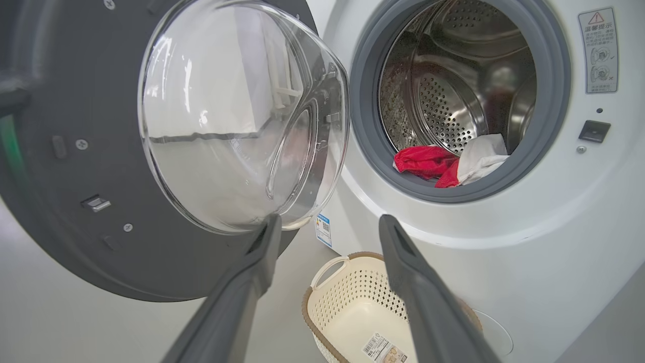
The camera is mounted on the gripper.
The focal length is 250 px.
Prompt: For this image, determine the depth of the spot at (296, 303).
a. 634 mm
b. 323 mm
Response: a.

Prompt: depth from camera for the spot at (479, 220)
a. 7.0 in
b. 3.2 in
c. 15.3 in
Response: c.

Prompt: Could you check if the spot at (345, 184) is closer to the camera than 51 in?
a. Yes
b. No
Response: a.

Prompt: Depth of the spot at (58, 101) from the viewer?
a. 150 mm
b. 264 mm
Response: a.

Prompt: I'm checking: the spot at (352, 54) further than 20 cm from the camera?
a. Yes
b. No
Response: a.

